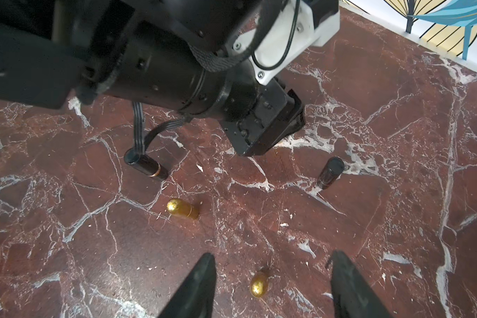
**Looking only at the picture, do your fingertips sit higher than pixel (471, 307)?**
Yes.

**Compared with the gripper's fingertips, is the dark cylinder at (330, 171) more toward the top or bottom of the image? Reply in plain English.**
The dark cylinder at (330, 171) is closer to the top edge than the gripper's fingertips.

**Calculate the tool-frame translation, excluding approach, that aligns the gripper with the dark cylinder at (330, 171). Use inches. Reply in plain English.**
The sideways and vertical offset from the gripper's axis to the dark cylinder at (330, 171) is 2.6 inches right and 2.9 inches down.

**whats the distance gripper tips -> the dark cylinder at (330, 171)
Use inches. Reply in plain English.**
The dark cylinder at (330, 171) lies roughly 7.5 inches from the fingertips.

